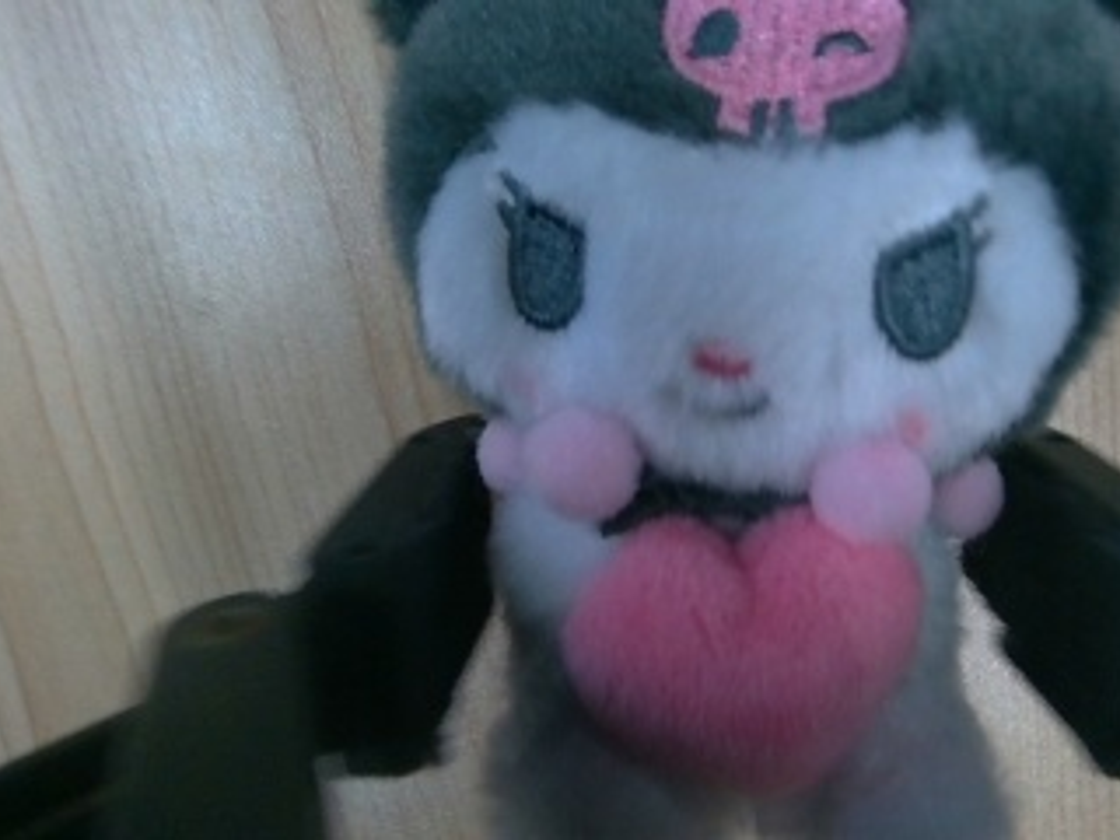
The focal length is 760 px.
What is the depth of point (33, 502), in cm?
11.2
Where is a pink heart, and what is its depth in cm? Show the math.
Location: (740, 642)
Endpoints: (598, 578), (880, 702)
Span in pixels = √((880 − 598)² + (702 − 578)²) = 308 px
True span ≈ 2.3 cm
Distance = focal length × true span ÷ span in pixels = 760 × 2.3 ÷ 308 = 5.7 cm
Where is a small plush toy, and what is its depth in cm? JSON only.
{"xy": [771, 215], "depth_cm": 5.4}
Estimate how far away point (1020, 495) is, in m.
0.08
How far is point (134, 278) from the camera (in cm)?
10.6
